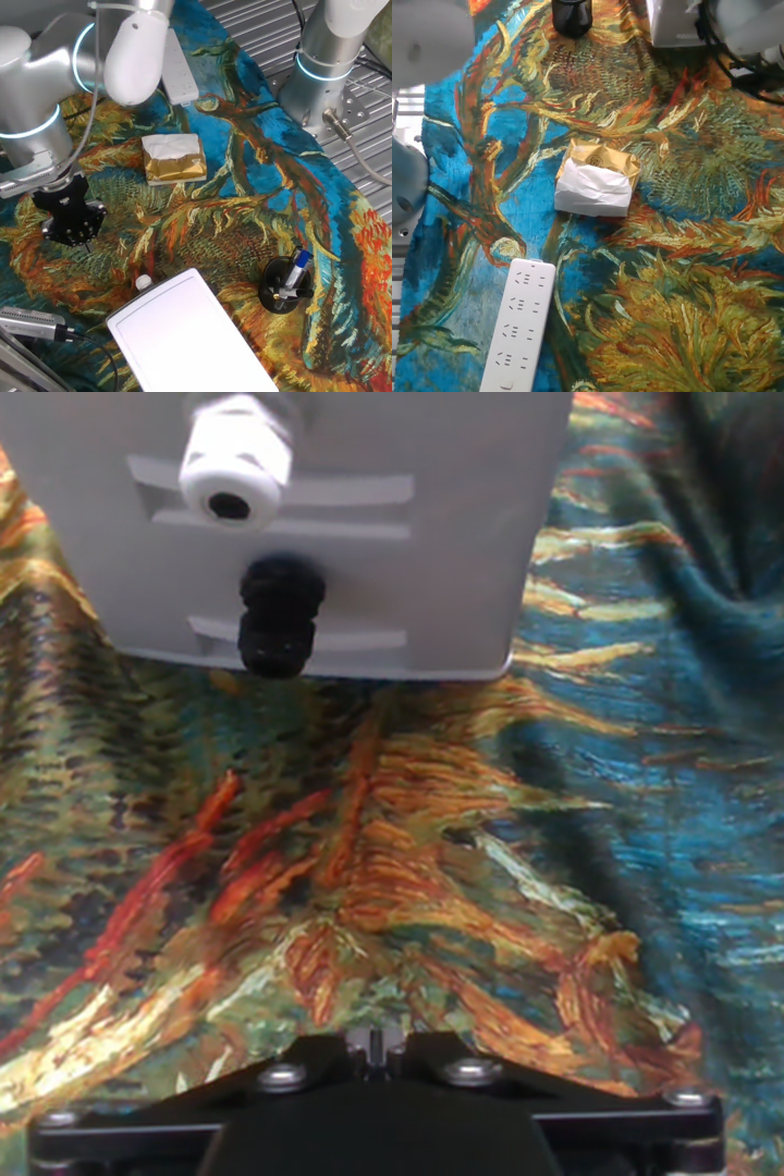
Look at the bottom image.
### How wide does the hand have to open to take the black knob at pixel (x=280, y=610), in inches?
Around 0.9 in, I'd say.

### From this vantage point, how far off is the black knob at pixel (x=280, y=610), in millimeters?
328 mm, roughly.

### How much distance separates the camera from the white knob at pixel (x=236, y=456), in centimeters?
Approximately 24.3 cm.

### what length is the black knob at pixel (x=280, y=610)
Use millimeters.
It measures roughly 41 mm.

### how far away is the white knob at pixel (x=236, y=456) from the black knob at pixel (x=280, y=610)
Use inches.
~3.5 in

